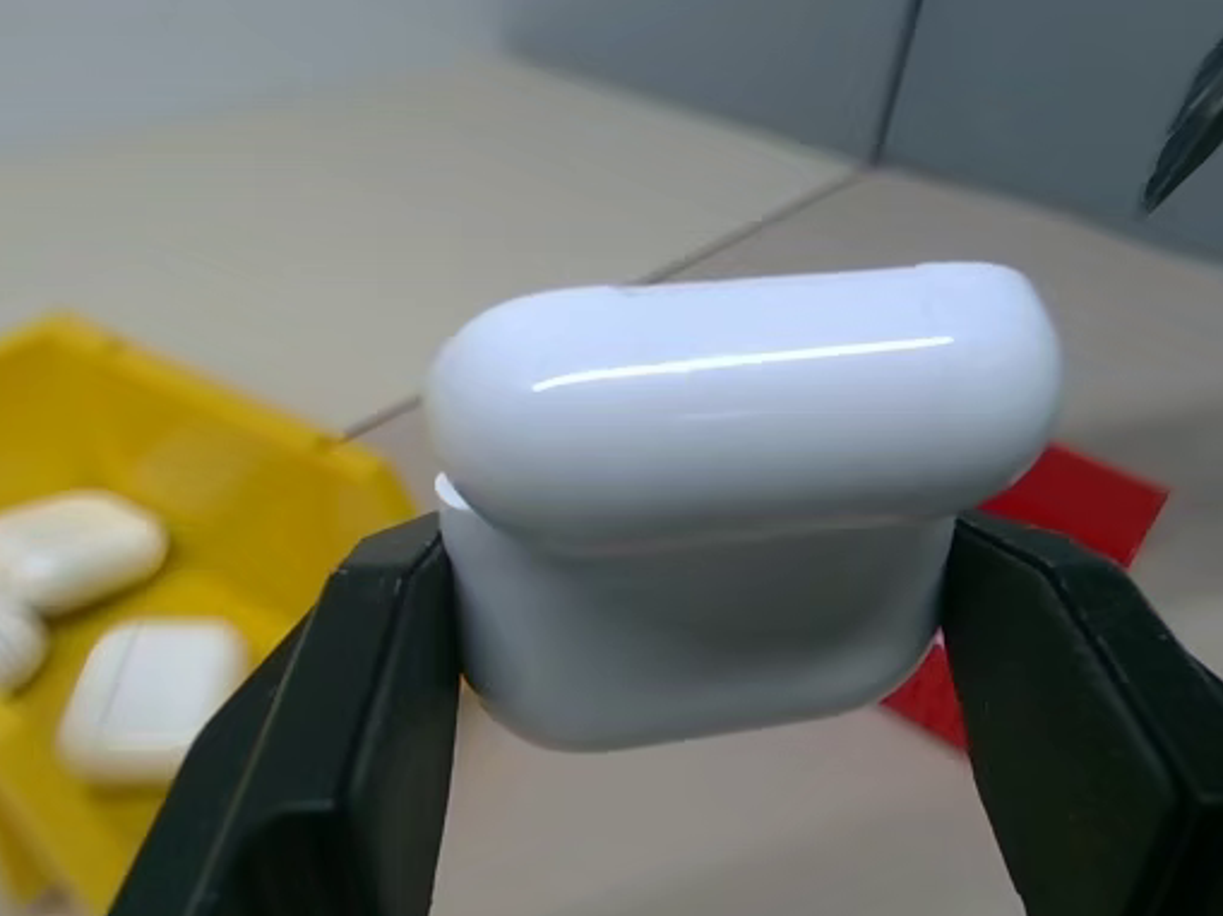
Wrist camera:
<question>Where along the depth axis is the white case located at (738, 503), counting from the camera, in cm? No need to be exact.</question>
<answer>Looks like 7 centimeters.</answer>
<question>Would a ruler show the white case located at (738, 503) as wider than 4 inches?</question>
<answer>No.</answer>
